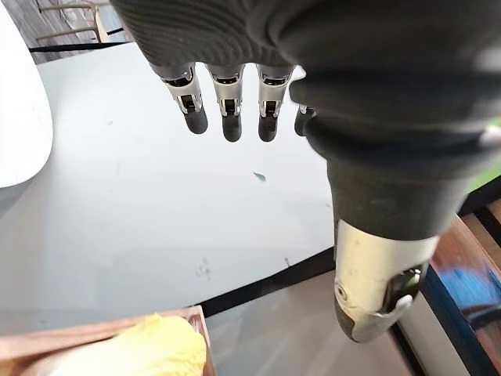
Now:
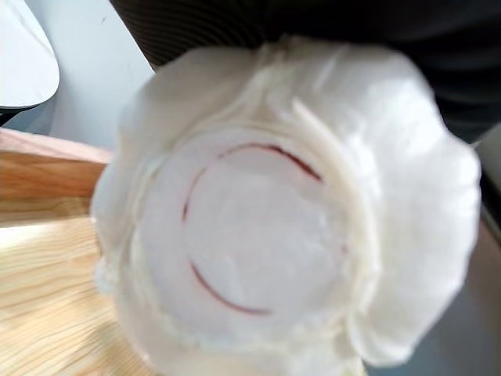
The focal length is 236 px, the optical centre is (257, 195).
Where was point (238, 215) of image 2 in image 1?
out of view
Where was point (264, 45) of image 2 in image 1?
out of view
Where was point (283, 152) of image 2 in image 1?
out of view
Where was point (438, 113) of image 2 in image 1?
out of view
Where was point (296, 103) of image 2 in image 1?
out of view
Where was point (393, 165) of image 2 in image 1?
out of view
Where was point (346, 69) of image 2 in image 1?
out of view
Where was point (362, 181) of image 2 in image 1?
out of view
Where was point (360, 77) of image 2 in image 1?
out of view
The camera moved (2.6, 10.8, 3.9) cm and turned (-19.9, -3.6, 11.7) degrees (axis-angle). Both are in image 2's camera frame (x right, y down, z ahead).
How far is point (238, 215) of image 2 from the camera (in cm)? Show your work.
In image 1: out of view, so can't triangulate
Estimated depth: about 10.2 cm
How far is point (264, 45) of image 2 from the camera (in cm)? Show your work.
In image 1: out of view, so can't triangulate
Estimated depth: about 7.1 cm
